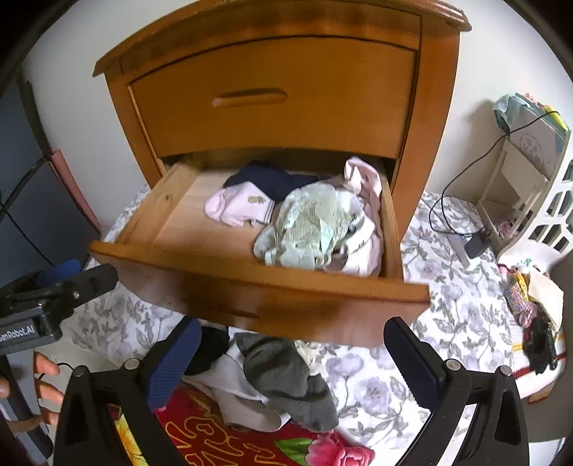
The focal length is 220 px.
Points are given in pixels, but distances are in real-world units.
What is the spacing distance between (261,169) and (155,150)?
0.192 metres

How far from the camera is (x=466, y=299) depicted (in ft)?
1.255

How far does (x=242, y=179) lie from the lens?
337mm

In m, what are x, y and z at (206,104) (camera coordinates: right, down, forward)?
(-0.110, -0.193, 0.226)

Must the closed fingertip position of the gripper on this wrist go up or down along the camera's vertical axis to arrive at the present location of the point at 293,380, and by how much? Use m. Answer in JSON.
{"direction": "down", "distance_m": 0.132}

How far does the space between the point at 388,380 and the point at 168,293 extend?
378mm

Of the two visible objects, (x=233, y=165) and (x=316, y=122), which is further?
(x=233, y=165)

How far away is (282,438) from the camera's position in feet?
0.615

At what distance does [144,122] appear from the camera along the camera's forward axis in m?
0.246

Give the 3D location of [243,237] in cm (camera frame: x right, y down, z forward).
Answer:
(-6.7, -2.1, 31.1)

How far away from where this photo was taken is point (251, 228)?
32.1 centimetres

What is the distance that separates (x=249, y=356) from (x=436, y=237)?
526mm

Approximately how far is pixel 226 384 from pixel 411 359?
0.286m

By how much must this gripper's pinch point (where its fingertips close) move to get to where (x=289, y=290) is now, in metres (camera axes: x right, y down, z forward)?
(-0.002, -0.009, 0.024)

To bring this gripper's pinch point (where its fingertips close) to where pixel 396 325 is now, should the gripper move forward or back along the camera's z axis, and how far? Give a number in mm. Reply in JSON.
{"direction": "back", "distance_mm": 34}

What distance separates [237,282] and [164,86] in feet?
0.931

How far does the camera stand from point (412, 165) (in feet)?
0.776

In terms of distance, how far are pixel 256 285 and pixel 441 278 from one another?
0.463 meters

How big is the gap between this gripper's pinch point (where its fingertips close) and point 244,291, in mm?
56

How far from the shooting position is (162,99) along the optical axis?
215 millimetres

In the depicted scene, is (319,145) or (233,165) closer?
(319,145)

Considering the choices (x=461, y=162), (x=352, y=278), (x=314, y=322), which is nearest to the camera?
(x=352, y=278)

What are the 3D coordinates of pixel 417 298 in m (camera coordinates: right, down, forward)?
(0.092, 0.034, 0.137)

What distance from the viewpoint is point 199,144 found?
28.0cm

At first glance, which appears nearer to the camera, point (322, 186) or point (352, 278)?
point (352, 278)

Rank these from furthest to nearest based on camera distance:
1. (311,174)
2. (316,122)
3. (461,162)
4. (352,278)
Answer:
(461,162)
(311,174)
(316,122)
(352,278)

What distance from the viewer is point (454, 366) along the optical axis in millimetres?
60
